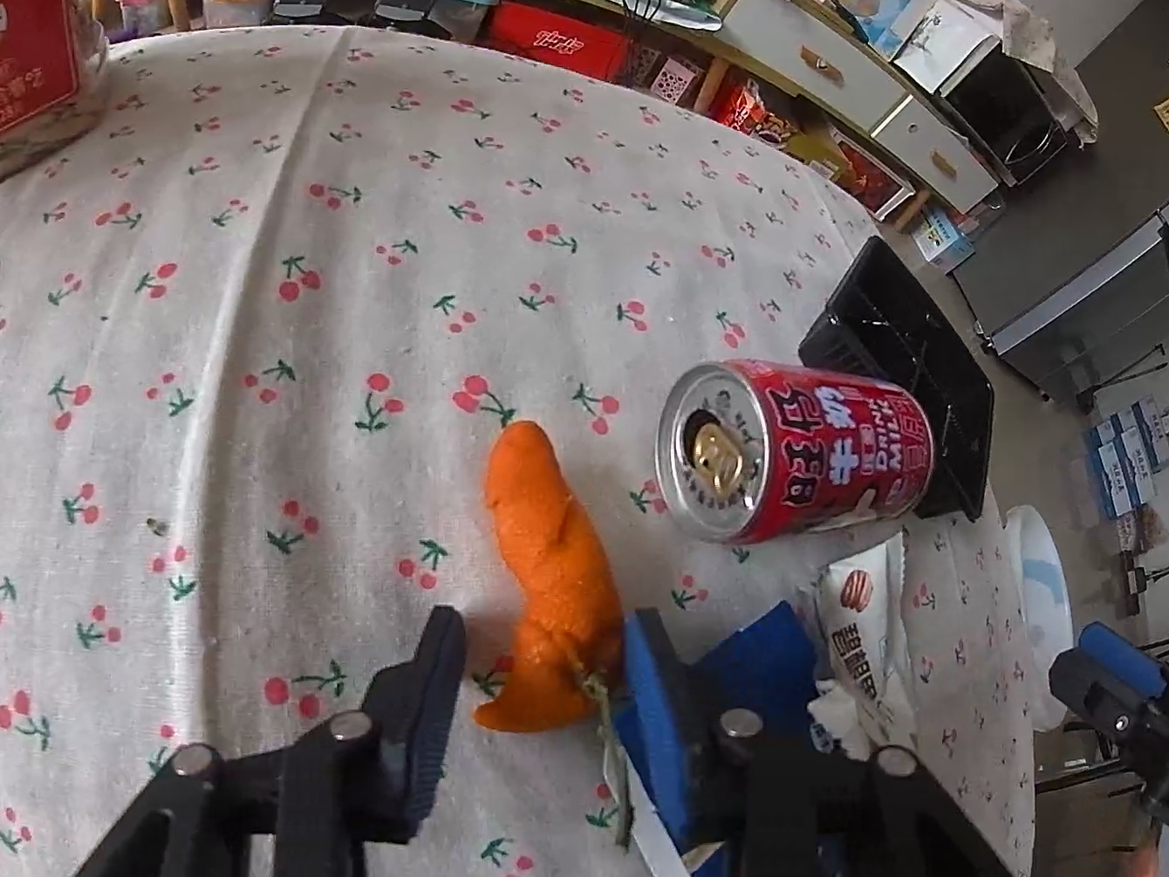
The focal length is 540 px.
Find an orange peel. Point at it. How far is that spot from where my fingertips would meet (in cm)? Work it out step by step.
Where the fingertips would meet: at (541, 630), depth ≈ 13.1 cm
Orange peel: at (557, 588), depth ≈ 11.6 cm
Forward = object depth − fingertip depth = 11.6 − 13.1 = -1.5 cm
Right of the fingertips ≈ 0.4 cm
Down from the fingertips ≈ -1.3 cm
Straight-line distance = √(forward² + right² + down²) = √((-1.5)² + 0.4² + (-1.3)²) = 2.0 cm
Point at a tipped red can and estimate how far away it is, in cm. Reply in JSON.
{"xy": [793, 466], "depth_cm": 11.8}
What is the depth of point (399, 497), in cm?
13.0
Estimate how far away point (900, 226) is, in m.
1.19
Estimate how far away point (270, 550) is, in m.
0.11
